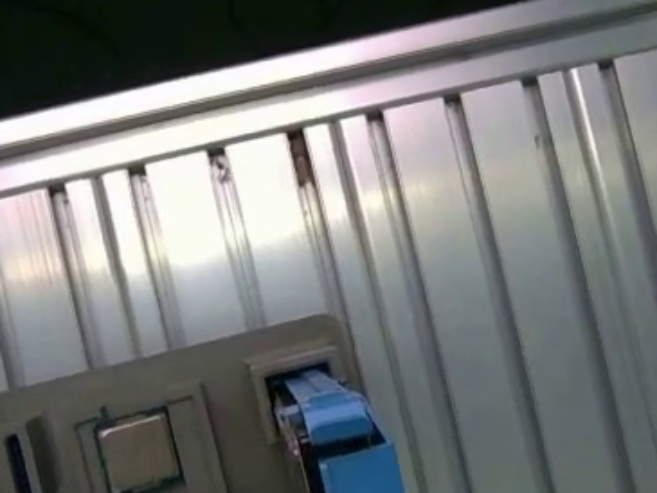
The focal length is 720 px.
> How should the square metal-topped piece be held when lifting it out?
Gently, by its edges
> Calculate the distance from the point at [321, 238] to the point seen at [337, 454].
Approx. 18.0cm.
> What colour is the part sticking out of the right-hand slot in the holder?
The part is blue.
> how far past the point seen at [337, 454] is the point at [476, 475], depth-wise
Approx. 16.3cm.
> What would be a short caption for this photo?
Parts in a holder on grooved metal
